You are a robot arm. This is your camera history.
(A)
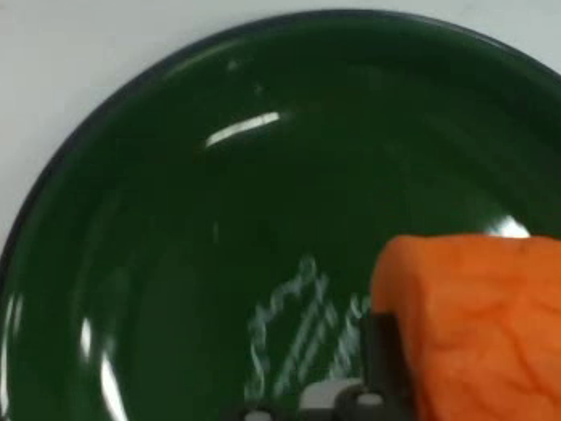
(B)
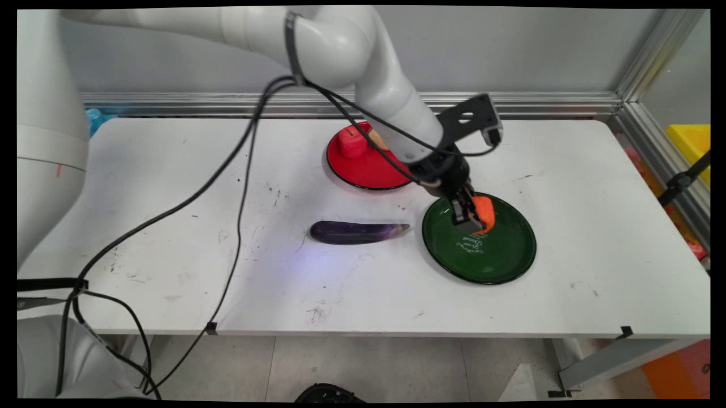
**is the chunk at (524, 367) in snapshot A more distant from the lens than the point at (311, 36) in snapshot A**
No.

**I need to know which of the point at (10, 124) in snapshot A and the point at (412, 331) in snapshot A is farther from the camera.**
The point at (10, 124) in snapshot A.

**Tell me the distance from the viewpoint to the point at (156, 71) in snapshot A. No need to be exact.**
13 in.

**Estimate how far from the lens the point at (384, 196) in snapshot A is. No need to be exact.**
13 in.

